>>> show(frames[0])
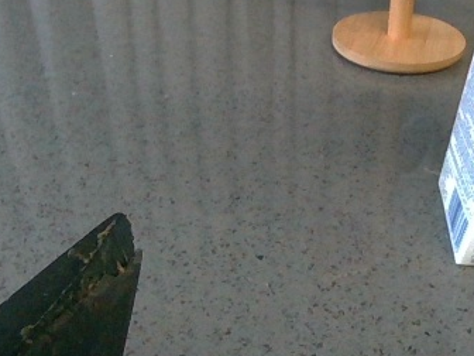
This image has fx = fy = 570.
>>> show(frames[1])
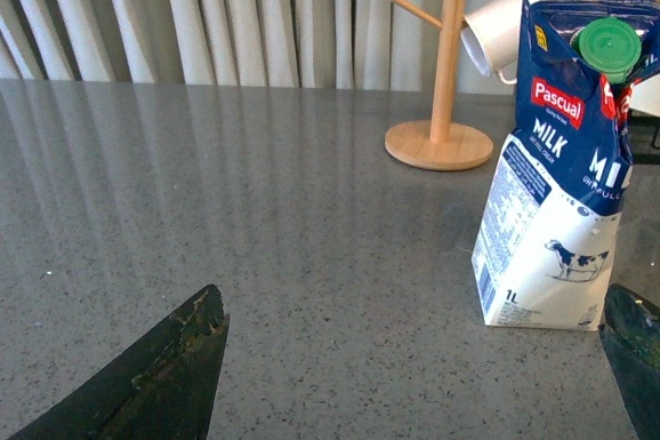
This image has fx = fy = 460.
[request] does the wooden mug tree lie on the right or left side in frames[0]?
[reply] Right
